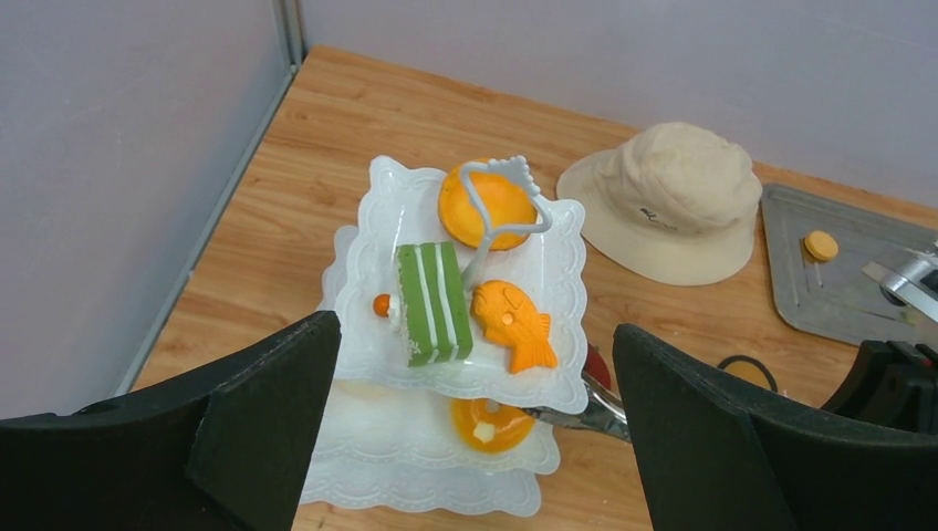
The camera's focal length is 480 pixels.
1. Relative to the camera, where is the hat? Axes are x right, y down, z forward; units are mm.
227, -96, 572
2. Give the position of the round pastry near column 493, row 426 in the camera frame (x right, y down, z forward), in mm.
12, 114, 349
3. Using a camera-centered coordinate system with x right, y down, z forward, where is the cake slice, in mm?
-22, 20, 254
